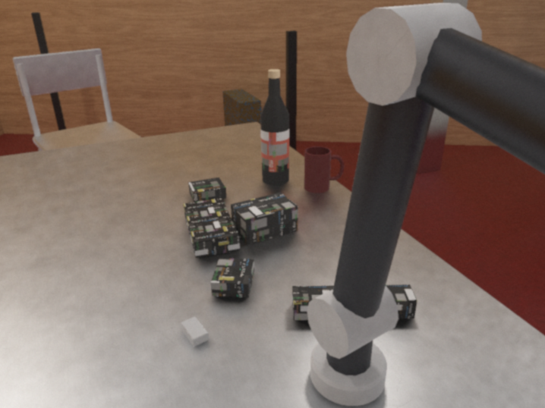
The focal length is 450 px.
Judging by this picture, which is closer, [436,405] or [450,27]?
[450,27]

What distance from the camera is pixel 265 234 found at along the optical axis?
0.976 metres

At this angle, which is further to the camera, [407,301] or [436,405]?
[407,301]

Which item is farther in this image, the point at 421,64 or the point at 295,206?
the point at 295,206

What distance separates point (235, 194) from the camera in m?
1.191

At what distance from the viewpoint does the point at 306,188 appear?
3.945 ft

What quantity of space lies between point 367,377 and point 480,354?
0.201 meters

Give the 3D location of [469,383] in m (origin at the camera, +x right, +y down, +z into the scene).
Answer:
(0.274, 0.250, 0.634)

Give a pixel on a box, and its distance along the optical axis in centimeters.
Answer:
[211, 227], 95.8 centimeters

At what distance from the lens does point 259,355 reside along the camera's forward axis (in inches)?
26.98

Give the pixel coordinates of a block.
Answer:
[194,331]

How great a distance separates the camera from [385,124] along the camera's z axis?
1.379ft

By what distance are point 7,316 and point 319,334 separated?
21.52 inches

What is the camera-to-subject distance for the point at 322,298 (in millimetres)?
570

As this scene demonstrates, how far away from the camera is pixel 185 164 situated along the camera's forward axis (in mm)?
1391

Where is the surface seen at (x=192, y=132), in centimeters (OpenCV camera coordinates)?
(-29.8, -26.7, 167.7)

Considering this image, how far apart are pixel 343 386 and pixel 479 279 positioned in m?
1.554

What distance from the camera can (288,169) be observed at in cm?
124.0

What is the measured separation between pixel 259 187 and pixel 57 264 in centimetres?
53.6
